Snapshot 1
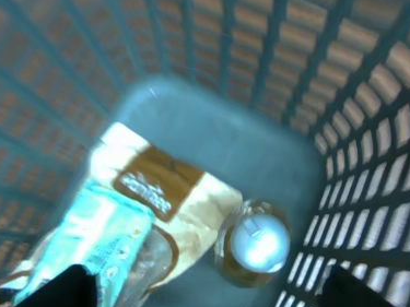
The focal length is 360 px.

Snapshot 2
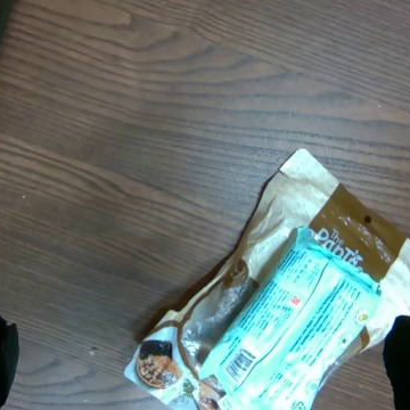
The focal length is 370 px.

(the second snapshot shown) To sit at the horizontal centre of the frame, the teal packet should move left.
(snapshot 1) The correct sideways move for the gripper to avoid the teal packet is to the right.
